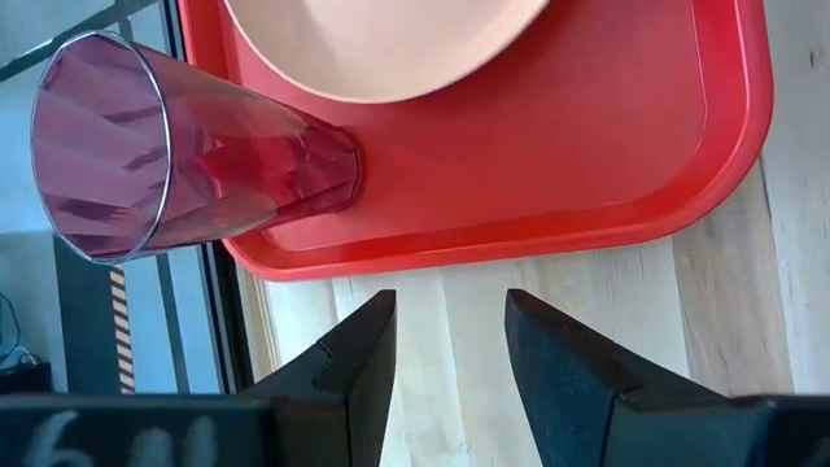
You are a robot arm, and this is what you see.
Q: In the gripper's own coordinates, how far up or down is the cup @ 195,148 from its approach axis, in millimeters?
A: 33 mm up.
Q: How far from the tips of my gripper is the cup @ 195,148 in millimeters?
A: 117 mm.
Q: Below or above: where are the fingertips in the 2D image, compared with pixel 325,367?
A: Above.
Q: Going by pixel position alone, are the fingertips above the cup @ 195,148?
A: No.
